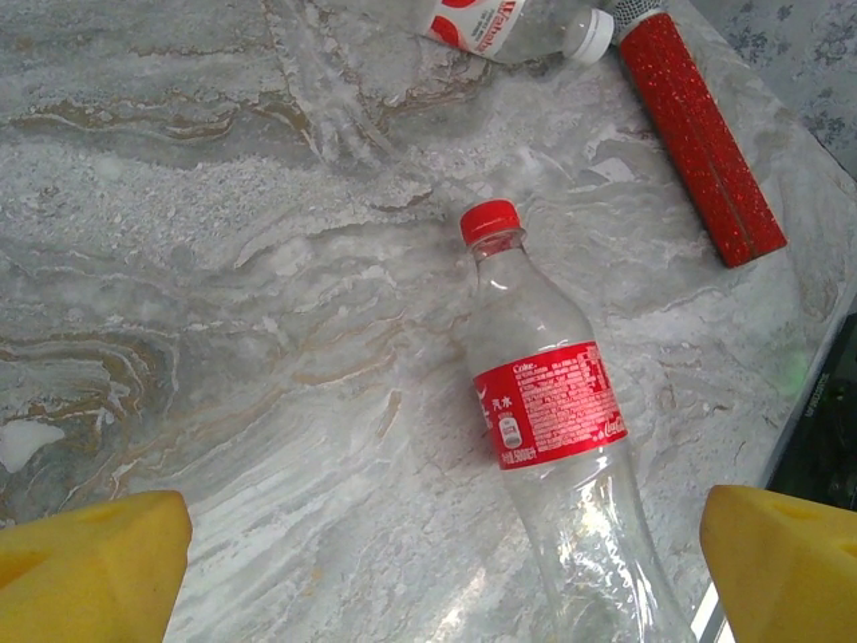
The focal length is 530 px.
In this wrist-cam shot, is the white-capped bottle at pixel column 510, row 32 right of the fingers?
Yes
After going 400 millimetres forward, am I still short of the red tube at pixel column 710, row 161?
No
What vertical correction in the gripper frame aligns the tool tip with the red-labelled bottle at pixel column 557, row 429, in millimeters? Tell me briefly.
Move 65 millimetres down.
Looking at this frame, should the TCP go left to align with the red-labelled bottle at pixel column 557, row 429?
No
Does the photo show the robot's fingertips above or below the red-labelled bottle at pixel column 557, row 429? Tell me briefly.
In the photo, the robot's fingertips are below the red-labelled bottle at pixel column 557, row 429.
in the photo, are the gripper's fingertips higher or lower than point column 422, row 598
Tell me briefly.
In the photo, the gripper's fingertips appear higher than point column 422, row 598.
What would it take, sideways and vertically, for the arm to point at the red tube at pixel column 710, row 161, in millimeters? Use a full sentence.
You point straight at the red tube at pixel column 710, row 161 after moving 184 millimetres to the right and 17 millimetres up.
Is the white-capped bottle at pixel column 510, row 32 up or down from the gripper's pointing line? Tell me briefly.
Shift up.
